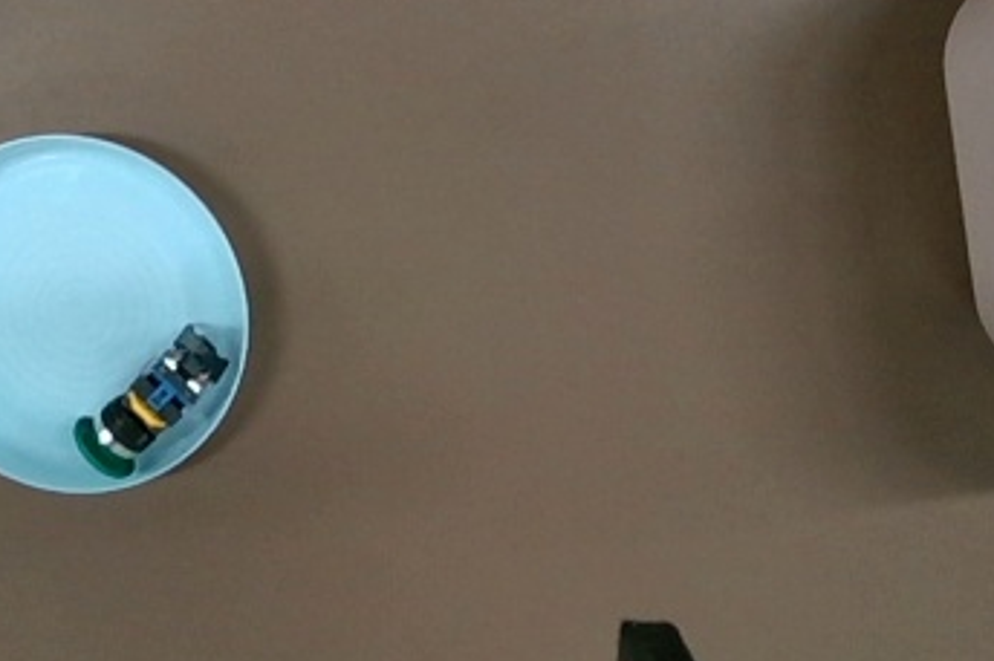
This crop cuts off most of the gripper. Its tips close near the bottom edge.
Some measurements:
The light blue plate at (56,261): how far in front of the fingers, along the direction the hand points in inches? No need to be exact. 16 inches
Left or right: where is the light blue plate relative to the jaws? Left
